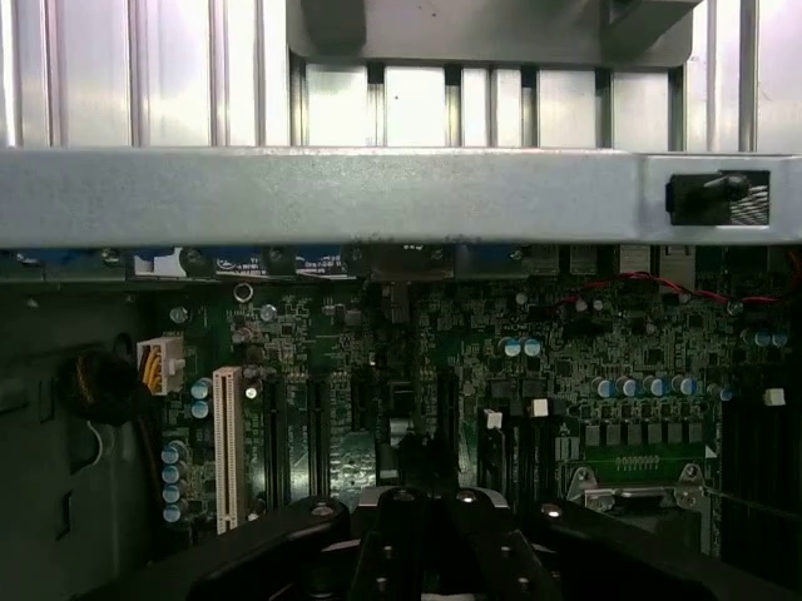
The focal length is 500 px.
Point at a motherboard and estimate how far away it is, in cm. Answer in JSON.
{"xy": [580, 381], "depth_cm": 24.0}
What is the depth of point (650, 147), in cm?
25.9
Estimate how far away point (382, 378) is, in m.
0.23
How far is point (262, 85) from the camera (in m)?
0.25
